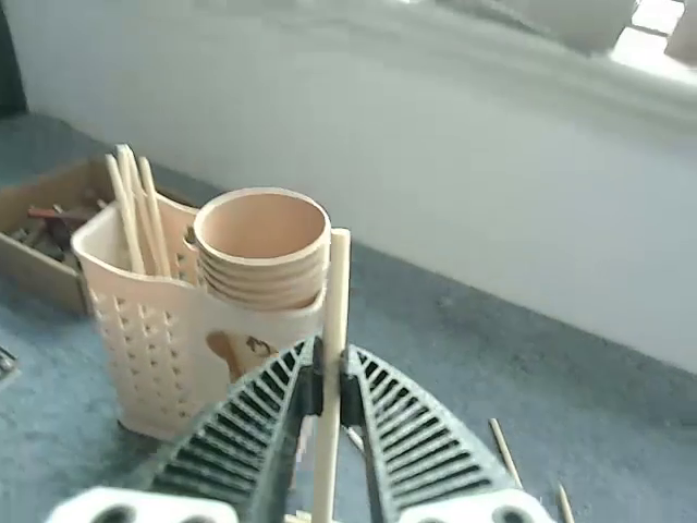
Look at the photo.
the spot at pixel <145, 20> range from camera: 23 inches
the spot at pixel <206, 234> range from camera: 11 inches
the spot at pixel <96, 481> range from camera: 13 inches
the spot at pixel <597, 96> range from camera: 17 inches
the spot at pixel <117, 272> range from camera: 11 inches
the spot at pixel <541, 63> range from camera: 17 inches
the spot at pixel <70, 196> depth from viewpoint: 22 inches
